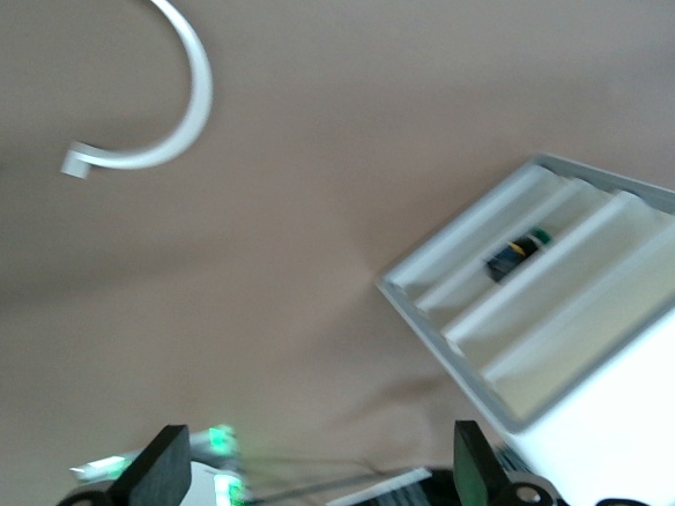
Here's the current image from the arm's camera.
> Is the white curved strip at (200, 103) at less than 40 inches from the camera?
Yes
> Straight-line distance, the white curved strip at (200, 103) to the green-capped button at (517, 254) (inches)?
14.8 inches
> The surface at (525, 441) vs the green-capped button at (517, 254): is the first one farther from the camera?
No
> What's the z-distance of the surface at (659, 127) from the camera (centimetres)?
64.3 centimetres
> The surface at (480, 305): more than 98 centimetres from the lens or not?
No
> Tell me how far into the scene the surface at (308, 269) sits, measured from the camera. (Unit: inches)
22.1 inches
